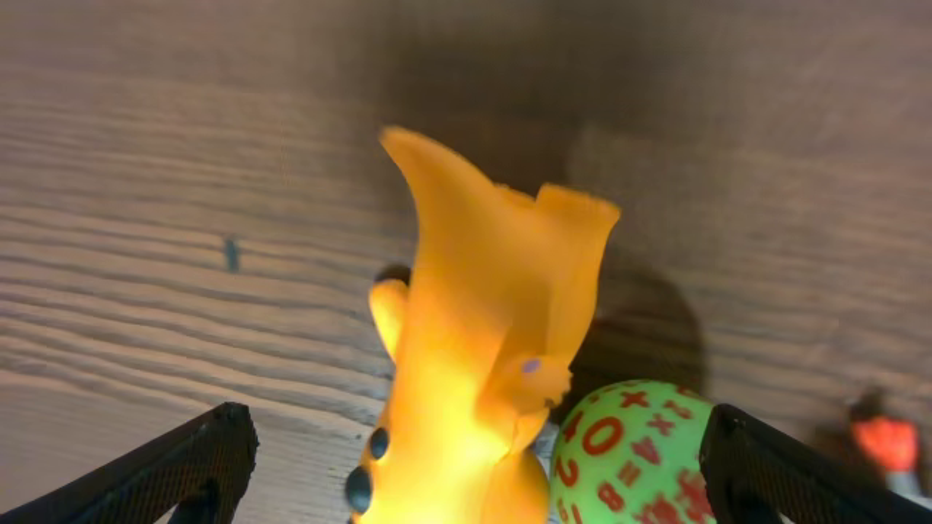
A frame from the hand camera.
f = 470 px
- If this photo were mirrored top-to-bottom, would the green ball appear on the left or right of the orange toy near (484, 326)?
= right
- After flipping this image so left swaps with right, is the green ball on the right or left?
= left
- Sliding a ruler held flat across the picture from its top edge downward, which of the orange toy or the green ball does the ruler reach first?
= the orange toy
